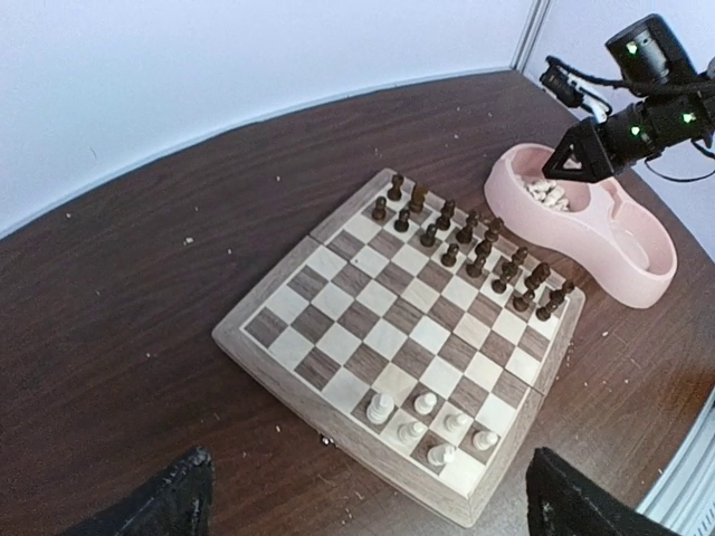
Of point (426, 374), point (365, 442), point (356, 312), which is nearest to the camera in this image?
point (365, 442)

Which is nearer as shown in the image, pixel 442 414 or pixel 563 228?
pixel 442 414

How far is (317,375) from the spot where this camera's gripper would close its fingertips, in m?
0.23

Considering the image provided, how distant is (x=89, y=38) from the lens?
0.31 meters

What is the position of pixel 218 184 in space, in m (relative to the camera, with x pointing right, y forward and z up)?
(-0.194, 0.451, 0.122)

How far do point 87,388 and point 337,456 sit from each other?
264 mm

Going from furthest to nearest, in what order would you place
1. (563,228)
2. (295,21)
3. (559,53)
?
(559,53) > (295,21) > (563,228)

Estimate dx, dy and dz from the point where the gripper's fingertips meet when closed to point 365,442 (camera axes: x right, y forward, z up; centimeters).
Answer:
(-0.3, 19.6, -8.1)

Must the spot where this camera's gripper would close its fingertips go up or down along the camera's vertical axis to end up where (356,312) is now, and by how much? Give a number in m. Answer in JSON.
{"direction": "up", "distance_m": 0.022}

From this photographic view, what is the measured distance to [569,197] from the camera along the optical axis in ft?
1.59

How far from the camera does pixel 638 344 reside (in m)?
0.39

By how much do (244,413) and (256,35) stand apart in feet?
1.58

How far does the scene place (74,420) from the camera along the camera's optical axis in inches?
11.06

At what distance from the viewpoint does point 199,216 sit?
0.42m

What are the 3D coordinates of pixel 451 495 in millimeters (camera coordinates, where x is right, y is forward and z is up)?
(69, 271, -178)

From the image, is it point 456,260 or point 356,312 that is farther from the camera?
point 456,260

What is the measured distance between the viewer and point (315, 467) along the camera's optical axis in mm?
296

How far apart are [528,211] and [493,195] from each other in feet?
0.18

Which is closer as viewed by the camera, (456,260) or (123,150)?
(456,260)

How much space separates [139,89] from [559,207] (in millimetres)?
596

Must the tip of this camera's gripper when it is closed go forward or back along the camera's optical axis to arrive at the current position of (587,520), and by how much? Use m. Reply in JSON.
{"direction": "back", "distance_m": 0.033}

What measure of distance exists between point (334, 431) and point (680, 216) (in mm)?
709

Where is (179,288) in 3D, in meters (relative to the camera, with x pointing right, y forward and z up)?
(-0.204, 0.370, -0.010)

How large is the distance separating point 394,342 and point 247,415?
15.1 centimetres

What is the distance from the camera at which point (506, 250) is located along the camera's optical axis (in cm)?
40.7

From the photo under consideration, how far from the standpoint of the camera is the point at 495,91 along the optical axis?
648mm

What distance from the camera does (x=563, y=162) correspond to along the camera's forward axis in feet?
1.29
